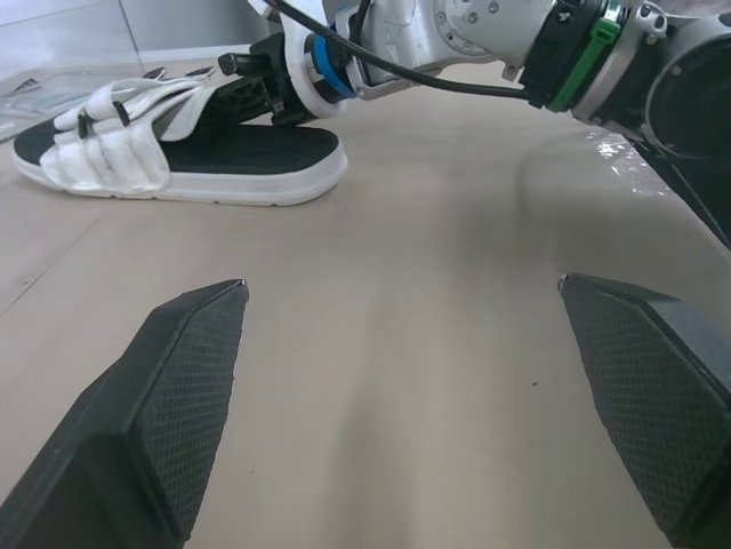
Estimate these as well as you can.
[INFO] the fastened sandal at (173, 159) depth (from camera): 32 cm.
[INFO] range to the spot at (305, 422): 18 cm.
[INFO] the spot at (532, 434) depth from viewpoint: 17 cm.
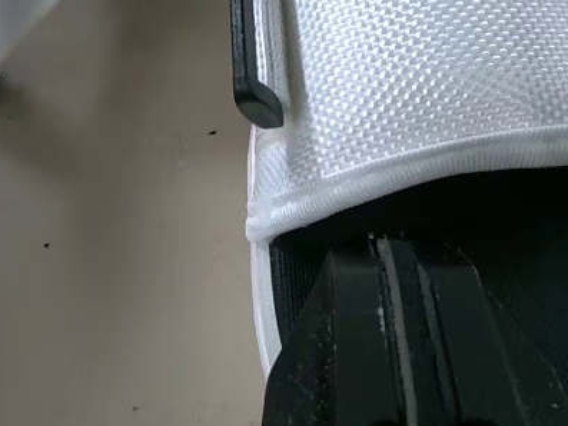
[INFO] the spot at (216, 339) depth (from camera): 12 cm.
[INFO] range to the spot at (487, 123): 8 cm.
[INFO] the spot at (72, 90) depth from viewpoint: 15 cm.
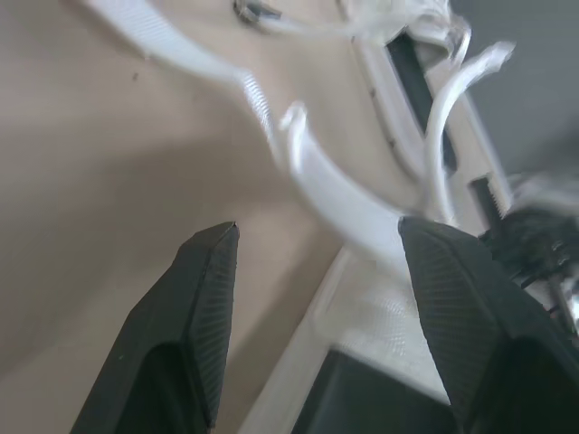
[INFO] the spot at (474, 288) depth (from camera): 6 cm.
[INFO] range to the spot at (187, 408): 6 cm.
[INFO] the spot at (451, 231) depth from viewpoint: 8 cm.
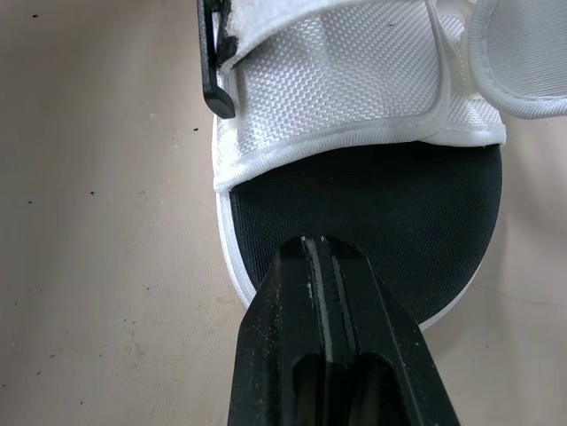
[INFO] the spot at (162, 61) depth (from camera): 15 cm.
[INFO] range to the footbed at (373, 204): 11 cm.
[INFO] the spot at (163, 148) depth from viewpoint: 13 cm.
